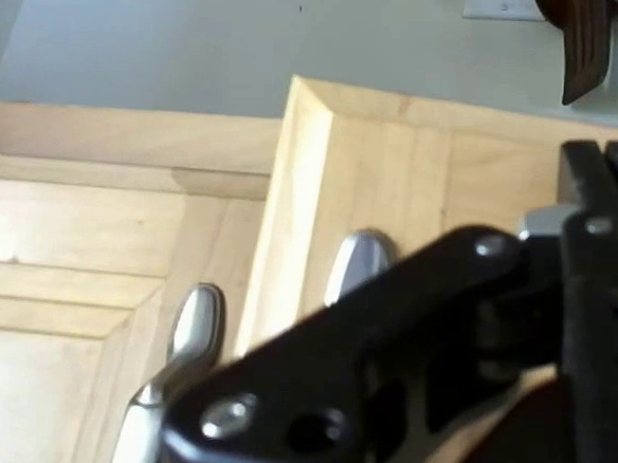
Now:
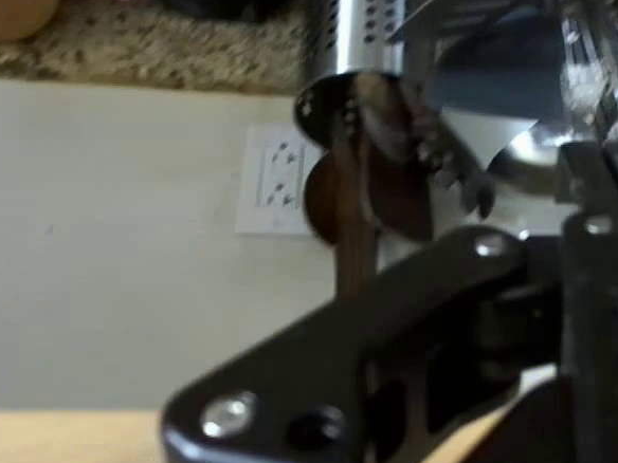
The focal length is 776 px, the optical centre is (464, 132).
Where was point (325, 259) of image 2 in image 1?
[555, 42]
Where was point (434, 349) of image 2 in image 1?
on the gripper
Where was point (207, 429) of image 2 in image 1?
on the gripper
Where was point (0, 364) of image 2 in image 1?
hidden
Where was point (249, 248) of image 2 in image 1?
[477, 33]
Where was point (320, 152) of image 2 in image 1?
out of view
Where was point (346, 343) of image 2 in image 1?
on the gripper
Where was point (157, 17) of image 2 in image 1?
out of view
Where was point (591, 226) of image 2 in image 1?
on the gripper
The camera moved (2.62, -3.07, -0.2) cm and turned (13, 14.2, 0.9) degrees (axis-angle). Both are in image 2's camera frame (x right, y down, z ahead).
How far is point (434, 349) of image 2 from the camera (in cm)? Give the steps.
Match in image 1: it moves with the camera, so can't triangulate
Estimated depth ≈ 11.3 cm
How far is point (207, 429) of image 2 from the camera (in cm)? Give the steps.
Match in image 1: it moves with the camera, so can't triangulate
Estimated depth ≈ 8.2 cm
